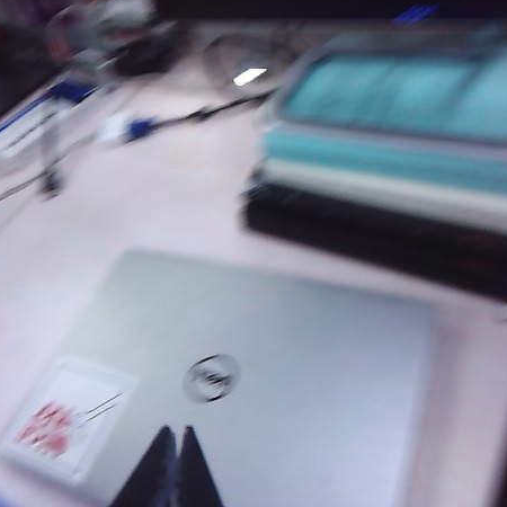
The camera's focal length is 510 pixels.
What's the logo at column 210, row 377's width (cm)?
4.6 cm.
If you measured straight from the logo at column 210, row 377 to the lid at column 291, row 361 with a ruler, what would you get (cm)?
7.0 cm.
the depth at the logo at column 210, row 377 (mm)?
431 mm.
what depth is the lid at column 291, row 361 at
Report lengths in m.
0.424 m.
